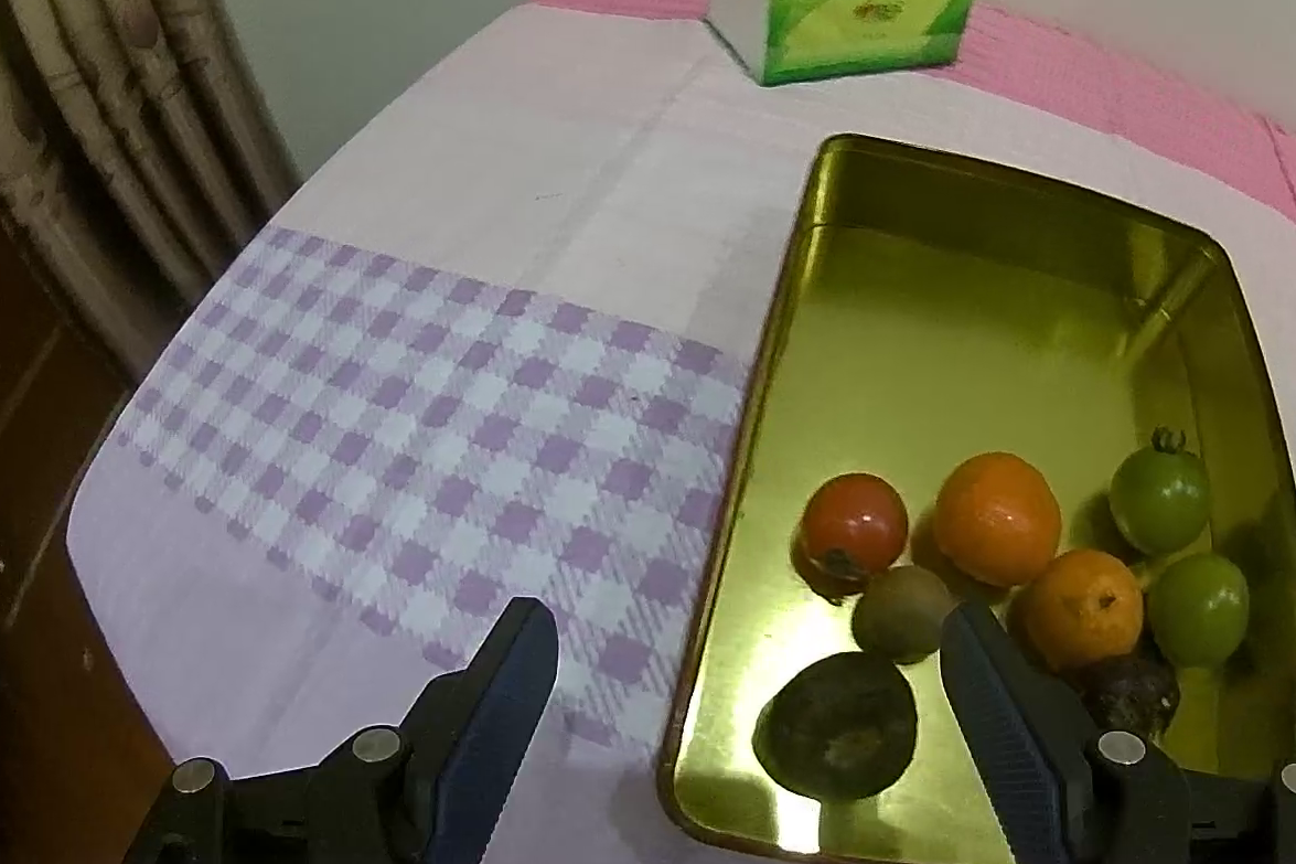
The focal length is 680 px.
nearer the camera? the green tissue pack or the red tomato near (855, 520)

the red tomato

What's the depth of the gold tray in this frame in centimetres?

25.4 cm

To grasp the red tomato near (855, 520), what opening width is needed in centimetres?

3.0 cm

